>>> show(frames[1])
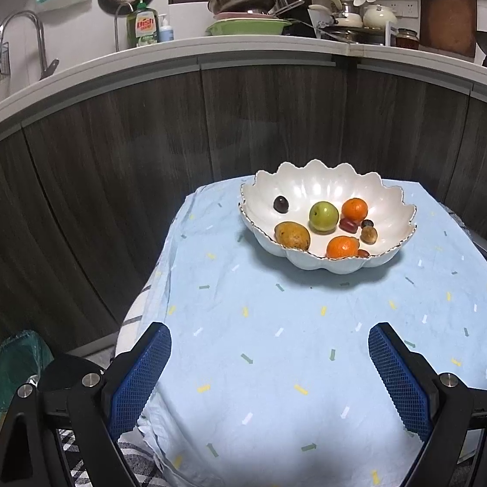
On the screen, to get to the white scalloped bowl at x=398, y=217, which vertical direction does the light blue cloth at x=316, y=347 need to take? up
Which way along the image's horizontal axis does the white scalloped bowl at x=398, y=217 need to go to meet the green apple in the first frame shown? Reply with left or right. left
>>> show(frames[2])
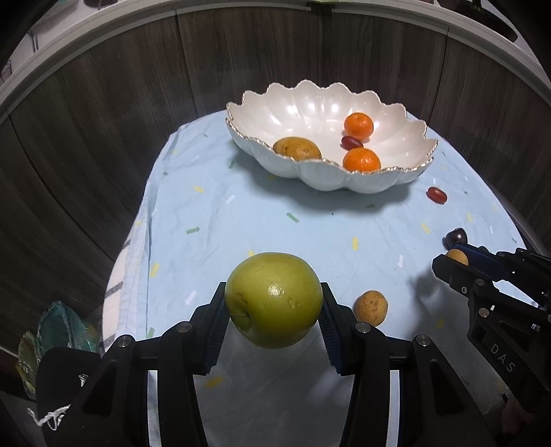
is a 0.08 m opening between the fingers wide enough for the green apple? yep
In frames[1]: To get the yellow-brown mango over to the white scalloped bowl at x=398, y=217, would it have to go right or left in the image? right
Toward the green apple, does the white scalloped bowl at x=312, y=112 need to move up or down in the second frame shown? down
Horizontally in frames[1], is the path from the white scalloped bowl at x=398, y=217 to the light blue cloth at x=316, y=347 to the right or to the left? left
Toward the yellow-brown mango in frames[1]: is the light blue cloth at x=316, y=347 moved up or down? up
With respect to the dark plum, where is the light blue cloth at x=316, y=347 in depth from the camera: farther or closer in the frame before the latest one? closer
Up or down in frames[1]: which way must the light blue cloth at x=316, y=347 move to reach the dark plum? up
